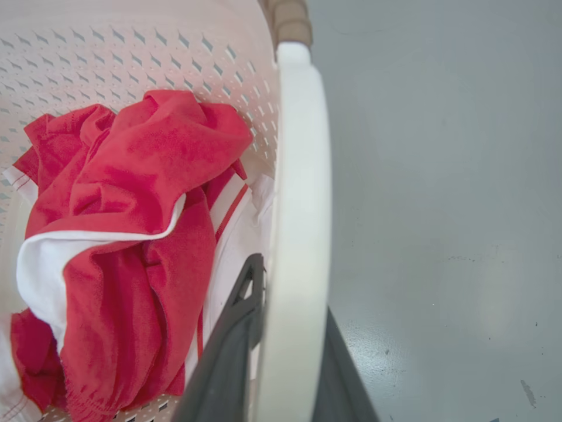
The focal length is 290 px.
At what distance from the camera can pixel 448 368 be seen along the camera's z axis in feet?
0.961

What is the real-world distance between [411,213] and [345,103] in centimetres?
16.8

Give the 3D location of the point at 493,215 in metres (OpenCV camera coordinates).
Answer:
(0.237, 0.005, 0.326)

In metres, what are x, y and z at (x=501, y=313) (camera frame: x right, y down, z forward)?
(0.236, 0.109, 0.302)

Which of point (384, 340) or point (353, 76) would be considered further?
point (353, 76)

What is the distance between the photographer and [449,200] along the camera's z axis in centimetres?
32.1

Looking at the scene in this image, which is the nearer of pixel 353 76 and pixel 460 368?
pixel 460 368

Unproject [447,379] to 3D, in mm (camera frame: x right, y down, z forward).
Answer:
(176, 177, 292)

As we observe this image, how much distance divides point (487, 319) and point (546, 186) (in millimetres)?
189

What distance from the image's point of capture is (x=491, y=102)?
1.130ft

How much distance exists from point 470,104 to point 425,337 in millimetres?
264

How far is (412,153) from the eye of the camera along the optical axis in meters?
0.325

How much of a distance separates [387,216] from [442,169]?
0.270 ft

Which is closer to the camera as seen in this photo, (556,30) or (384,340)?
(384,340)

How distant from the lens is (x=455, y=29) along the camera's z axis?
342 millimetres

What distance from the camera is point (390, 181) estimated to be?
1.056ft

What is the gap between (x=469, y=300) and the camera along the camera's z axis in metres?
0.302

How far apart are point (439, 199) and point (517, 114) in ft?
0.515

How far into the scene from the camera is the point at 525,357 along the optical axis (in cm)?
31.3

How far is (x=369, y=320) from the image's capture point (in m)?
0.297

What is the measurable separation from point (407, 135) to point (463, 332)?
8.65 inches
